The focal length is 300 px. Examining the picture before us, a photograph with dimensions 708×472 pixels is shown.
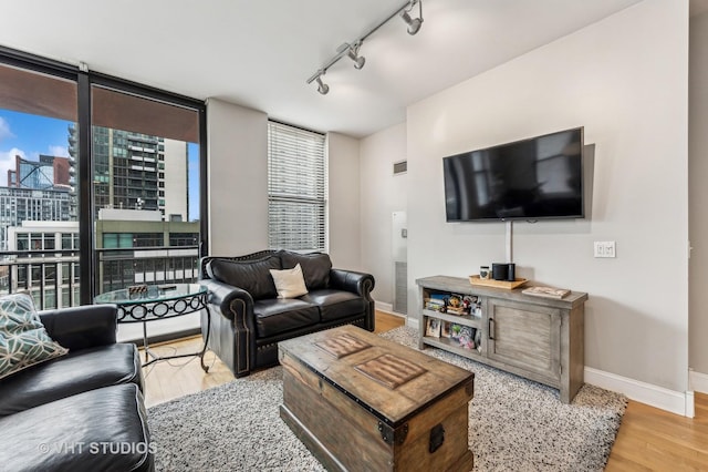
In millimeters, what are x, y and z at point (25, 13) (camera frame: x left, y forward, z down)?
(2257, 2041, -1526)

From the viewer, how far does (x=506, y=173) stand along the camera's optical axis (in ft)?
8.36

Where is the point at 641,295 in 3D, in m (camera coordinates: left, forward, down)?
(-1.97, 2.03, 0.41)

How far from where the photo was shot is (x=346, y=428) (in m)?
1.34

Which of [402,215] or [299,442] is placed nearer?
[299,442]

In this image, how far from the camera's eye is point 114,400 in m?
1.22

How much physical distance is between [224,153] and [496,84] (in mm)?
2962

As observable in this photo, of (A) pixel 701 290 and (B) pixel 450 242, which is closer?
(A) pixel 701 290

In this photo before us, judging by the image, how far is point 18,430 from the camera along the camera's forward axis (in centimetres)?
104

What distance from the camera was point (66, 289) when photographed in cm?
297

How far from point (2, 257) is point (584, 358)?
488cm

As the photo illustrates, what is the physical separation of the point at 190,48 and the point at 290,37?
0.86 meters

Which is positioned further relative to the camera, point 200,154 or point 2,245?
point 200,154

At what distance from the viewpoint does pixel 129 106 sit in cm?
311

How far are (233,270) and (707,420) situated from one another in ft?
12.0

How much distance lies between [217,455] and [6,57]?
11.5 feet

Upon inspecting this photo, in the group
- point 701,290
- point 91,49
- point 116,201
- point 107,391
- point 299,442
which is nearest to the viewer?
point 107,391

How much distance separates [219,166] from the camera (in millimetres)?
3434

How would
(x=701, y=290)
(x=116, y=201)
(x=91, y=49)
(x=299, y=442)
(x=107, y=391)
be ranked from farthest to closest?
(x=116, y=201), (x=91, y=49), (x=701, y=290), (x=299, y=442), (x=107, y=391)

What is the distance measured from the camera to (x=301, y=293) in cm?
310

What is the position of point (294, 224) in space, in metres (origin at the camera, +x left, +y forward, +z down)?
(0.85, 4.29, -0.17)

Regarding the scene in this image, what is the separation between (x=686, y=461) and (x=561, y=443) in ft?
1.85

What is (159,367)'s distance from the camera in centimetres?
258
